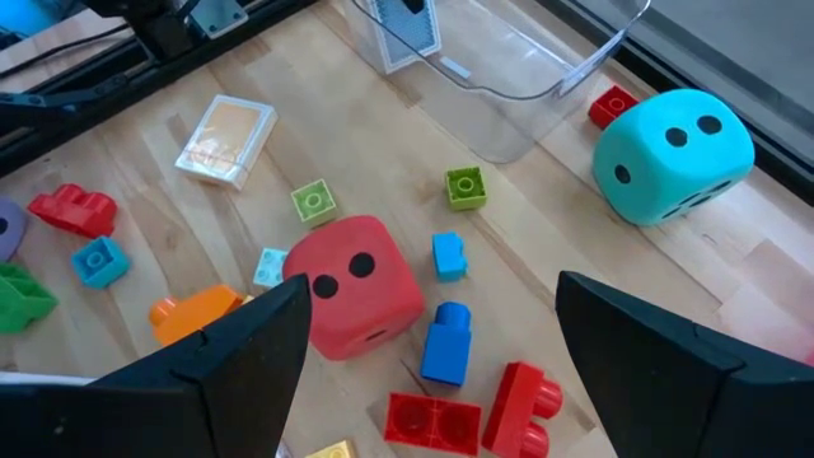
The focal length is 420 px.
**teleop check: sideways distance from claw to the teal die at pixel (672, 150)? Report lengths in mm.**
right by 182 mm

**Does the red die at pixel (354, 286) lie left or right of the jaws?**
left

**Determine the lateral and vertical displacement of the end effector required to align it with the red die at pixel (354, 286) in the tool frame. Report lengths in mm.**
left by 44 mm; down by 77 mm

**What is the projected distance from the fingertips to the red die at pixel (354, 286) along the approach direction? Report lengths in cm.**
14.6 cm

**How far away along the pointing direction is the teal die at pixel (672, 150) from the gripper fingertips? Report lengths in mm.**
202 mm

